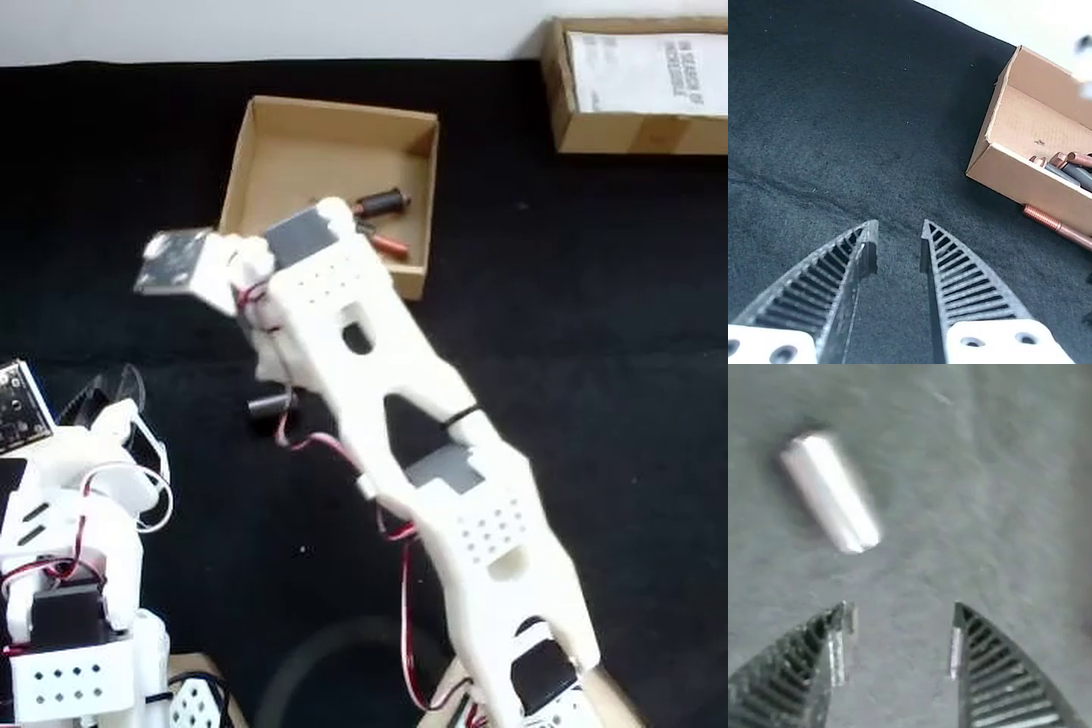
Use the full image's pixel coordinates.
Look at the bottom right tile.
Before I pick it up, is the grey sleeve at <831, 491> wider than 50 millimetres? nope
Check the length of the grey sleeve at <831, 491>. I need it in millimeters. 48 millimetres
